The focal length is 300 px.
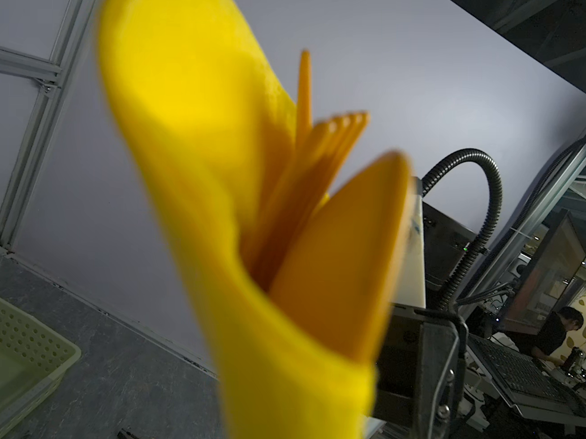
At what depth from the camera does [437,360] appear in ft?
0.519

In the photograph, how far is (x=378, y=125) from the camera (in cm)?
65.0

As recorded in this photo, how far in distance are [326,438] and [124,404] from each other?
0.652m

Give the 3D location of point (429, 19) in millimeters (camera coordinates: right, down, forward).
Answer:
(280, -383, 605)

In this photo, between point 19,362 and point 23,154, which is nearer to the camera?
point 19,362

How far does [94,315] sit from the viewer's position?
69.3 centimetres

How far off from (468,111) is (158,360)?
84.6 centimetres

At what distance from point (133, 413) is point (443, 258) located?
602 mm

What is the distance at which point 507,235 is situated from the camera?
0.671m

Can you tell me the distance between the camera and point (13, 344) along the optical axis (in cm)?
52.4

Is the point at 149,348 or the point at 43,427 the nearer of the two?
the point at 43,427

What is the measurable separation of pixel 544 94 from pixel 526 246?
0.307 m

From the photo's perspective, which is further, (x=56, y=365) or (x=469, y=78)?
(x=469, y=78)

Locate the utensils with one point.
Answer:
[341,254]

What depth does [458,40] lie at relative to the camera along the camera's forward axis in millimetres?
609

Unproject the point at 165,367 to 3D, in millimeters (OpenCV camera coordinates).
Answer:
(-278, 305, 677)

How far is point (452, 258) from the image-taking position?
9.70 inches

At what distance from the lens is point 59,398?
52.3 cm
